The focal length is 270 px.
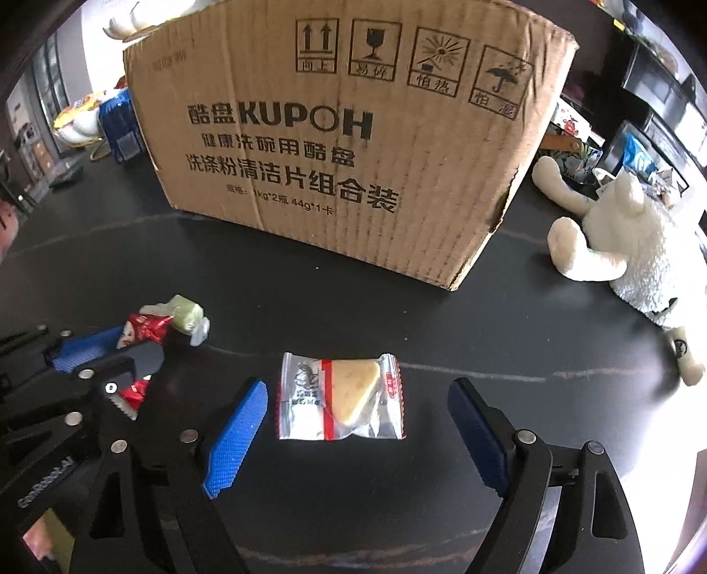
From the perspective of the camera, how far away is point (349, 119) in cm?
8.5

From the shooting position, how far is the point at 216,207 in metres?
0.161

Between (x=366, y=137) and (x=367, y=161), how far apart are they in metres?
0.011

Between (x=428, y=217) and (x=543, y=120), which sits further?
(x=428, y=217)

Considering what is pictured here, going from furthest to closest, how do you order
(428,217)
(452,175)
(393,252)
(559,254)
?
(559,254) → (393,252) → (428,217) → (452,175)

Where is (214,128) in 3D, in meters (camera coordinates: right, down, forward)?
(-0.072, -0.088, 0.102)

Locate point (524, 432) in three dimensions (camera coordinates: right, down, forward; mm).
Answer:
(55, 42, 70)

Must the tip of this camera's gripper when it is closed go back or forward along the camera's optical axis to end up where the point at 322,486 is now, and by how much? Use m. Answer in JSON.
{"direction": "back", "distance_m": 0.024}

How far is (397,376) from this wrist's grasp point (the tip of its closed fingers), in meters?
0.019

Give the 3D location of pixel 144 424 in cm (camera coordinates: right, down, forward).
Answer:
(-12.0, 6.8, 10.7)

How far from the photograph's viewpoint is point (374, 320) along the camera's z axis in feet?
0.489

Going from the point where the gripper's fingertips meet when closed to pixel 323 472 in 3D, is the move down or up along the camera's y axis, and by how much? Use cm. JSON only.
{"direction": "down", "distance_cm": 4.2}

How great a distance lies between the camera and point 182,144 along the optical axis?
4.52 inches

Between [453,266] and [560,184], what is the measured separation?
0.221 m

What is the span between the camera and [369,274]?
0.163 metres

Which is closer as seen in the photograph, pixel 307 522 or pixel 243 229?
pixel 307 522

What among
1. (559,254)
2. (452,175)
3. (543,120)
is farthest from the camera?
(559,254)

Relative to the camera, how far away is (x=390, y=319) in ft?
0.492

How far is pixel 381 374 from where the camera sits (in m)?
0.126

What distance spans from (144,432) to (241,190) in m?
0.151

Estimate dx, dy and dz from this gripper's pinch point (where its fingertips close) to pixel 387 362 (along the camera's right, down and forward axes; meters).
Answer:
(0.014, -0.008, 0.002)

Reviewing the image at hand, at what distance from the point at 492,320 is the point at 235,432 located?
150 millimetres

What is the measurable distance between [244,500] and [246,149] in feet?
0.562

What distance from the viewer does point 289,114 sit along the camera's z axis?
3.51 inches

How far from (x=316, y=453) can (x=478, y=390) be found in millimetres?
90

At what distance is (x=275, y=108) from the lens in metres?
0.087

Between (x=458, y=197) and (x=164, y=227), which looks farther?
(x=164, y=227)
